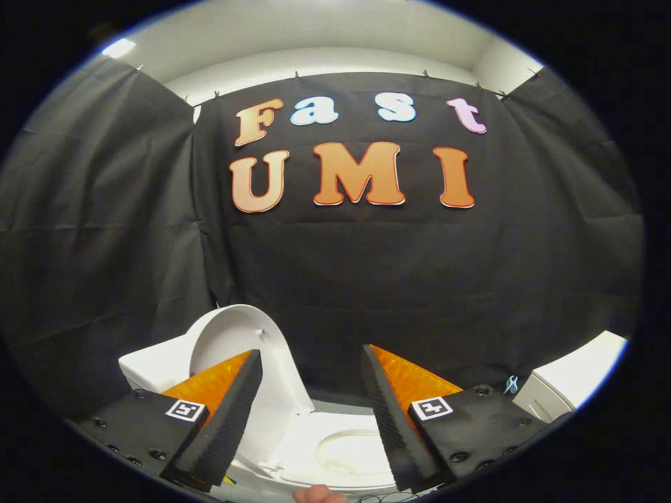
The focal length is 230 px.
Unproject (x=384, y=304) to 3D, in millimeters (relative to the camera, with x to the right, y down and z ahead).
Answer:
(227, 275, 1012)

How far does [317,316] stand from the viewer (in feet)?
3.532

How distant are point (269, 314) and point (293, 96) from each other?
1511 mm

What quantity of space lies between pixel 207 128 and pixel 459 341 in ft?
7.136

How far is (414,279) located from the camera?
38.77 inches

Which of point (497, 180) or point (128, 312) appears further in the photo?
point (497, 180)

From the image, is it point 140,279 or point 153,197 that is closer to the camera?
point 140,279

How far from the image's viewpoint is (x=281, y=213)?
3.632 ft

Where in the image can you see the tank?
[154,367]

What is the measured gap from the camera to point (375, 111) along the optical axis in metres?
1.003

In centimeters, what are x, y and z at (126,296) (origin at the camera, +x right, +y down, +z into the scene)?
(-97.8, 23.3, 71.8)

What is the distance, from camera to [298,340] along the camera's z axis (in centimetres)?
110.6

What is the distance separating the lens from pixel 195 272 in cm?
108.2

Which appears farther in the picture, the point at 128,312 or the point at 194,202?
the point at 194,202

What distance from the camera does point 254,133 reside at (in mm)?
1150

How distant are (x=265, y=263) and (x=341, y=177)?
2.028ft

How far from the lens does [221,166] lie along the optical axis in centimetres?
120.3

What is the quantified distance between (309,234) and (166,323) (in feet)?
2.983
